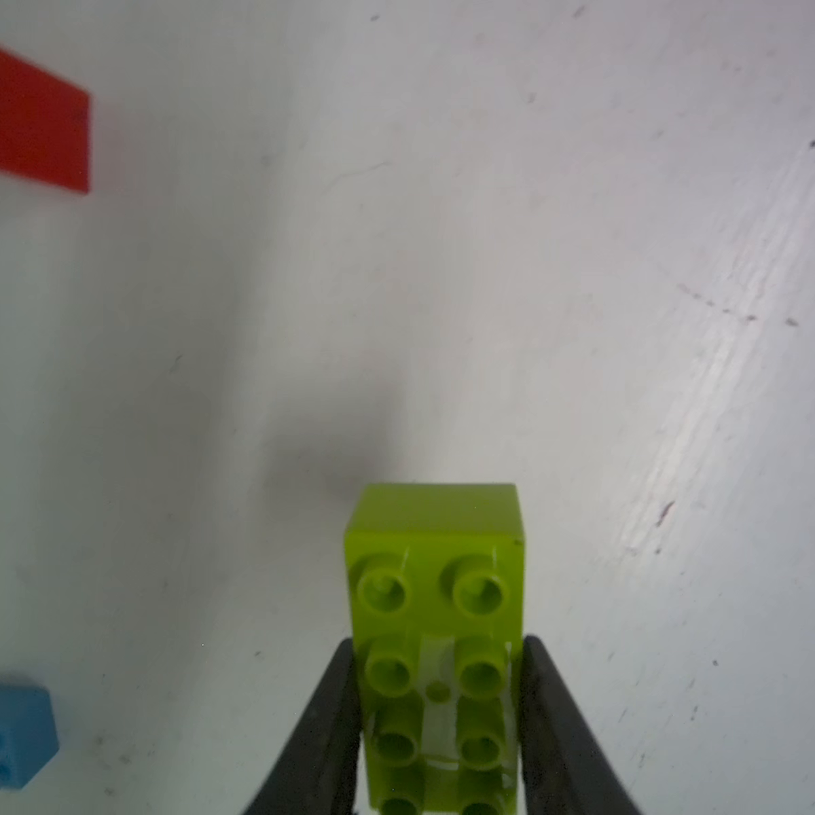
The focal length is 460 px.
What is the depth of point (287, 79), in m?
0.150
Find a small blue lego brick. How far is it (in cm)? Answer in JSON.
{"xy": [0, 739], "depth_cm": 19.5}
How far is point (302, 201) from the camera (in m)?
0.157
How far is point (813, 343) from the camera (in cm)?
14.6
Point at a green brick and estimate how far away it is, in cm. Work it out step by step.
Pixel: (435, 538)
Opposite edges: (355, 649), (520, 649)
Apparent span = 520 - 355 = 165 px
True span ≈ 2.9 cm
Depth = focal length · true span / apparent span = 460 · 2.9 / 165 = 8.1 cm
